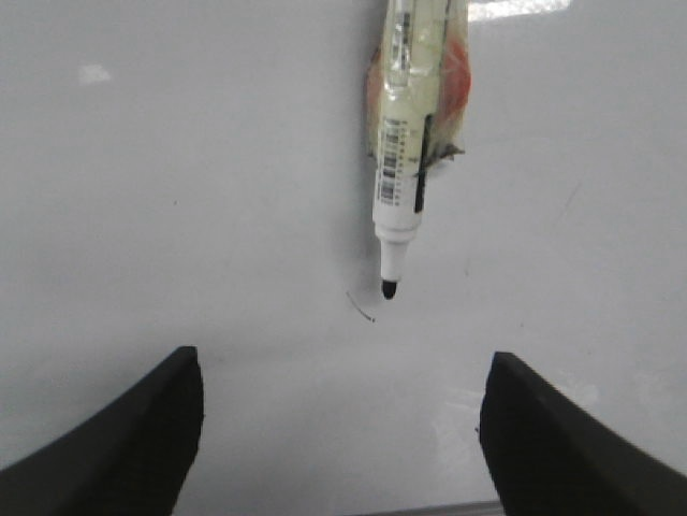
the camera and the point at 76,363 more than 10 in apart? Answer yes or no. no
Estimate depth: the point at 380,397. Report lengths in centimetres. 19.8 cm
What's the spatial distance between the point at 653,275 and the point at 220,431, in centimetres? 16.5 cm
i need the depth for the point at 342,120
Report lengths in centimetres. 16.3 cm
